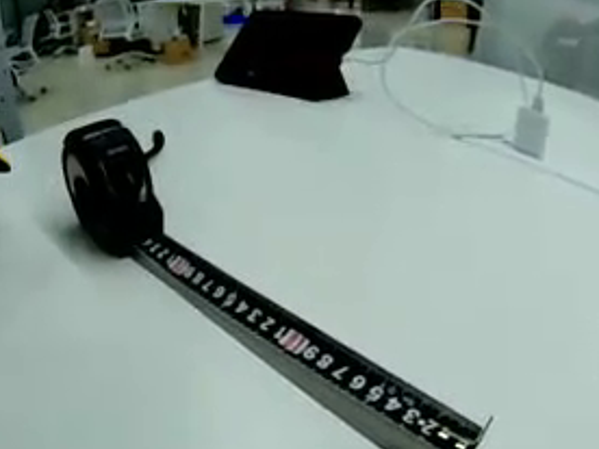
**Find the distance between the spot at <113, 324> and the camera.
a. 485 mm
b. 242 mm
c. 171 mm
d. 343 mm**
b

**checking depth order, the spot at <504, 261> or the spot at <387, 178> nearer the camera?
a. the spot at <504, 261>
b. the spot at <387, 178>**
a

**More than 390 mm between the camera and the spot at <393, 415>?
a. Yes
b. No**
b

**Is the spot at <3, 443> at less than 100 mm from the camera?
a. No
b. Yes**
a

